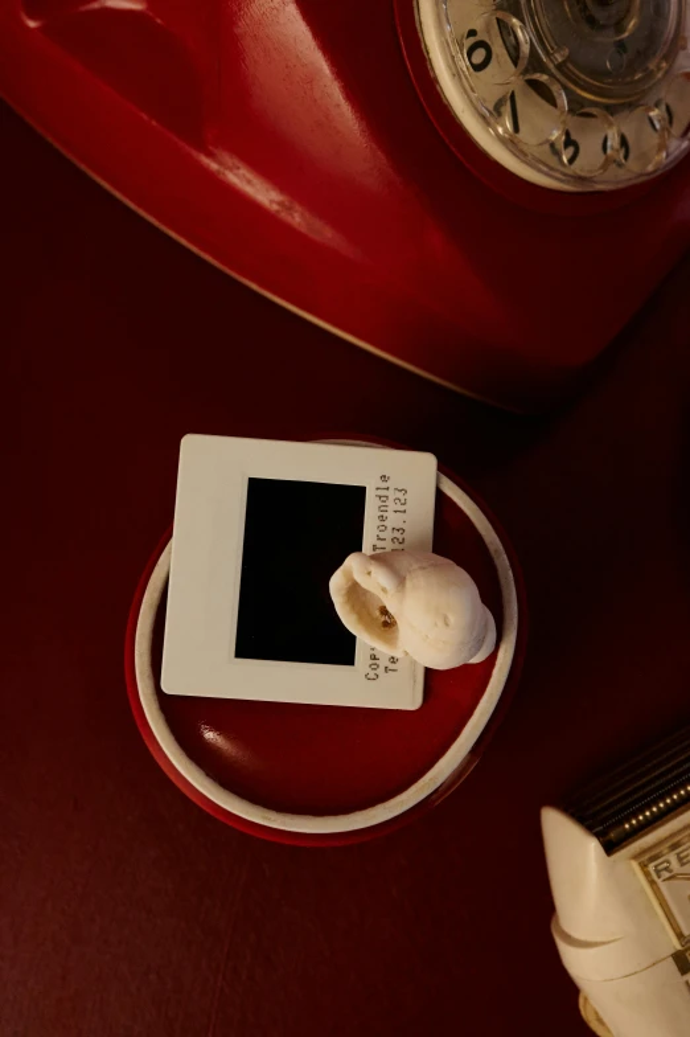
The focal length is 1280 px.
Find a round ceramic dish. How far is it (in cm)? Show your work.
Pixel: (332, 744)
Edge pixels: (165, 771), (522, 648)
Apparent size = √((522 - 165)² + (771 - 648)²) = 378 px
Real size ≈ 7.5 cm
Distance from the camera = focal length × real size / apparent size = 1280 × 7.5 / 378 = 25.4 cm
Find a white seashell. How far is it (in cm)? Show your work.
Pixel: (414, 607)
Edge pixels: (332, 576), (495, 640)
Apparent size = √((495 - 332)² + (640 - 576)²) = 175 px
Real size ≈ 3.0 cm
Distance from the camera = focal length × real size / apparent size = 1280 × 3.0 / 175 = 21.9 cm
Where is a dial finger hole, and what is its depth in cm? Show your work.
Pixel: (533, 110)
Edge pixels: (501, 132), (562, 89)
Apparent size = √((562 - 501)² + (132 - 89)²) = 75 px
Real size ≈ 1.4 cm
Distance from the camera = focal length × real size / apparent size = 1280 × 1.4 / 75 = 23.9 cm
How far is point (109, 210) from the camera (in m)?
0.312
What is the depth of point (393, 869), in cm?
29.2
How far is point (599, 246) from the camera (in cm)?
24.8
